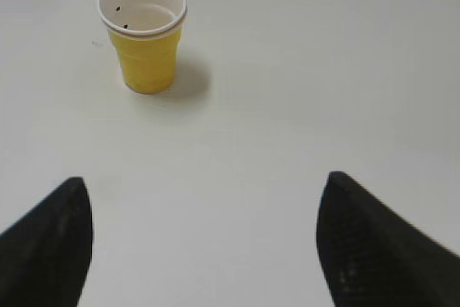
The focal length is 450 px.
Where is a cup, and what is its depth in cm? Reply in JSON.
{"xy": [141, 8], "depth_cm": 39.1}
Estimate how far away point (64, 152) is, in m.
0.36
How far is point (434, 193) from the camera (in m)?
0.35
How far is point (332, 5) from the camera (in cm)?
48.1
